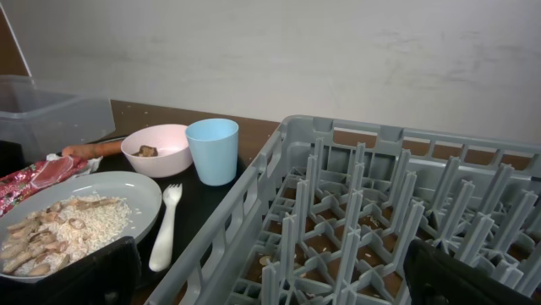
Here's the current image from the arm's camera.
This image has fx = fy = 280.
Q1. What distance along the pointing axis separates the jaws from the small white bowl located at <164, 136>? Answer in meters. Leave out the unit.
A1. 0.390

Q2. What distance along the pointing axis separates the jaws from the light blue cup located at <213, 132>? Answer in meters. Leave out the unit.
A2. 0.337

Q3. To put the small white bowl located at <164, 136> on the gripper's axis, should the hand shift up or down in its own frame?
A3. down

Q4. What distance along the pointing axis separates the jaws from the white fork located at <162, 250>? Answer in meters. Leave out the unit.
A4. 0.158

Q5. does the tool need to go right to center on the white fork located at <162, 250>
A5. Nope.

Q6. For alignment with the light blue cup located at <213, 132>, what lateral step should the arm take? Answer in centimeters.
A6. left 8.9

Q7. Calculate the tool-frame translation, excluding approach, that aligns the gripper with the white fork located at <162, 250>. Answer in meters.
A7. left 0.118, down 0.154

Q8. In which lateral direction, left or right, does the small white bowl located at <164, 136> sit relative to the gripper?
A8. left

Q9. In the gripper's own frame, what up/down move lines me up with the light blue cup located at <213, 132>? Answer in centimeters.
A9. down 8.2

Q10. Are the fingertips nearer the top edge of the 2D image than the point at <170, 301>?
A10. Yep.

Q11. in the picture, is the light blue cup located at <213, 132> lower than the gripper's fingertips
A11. Nope.

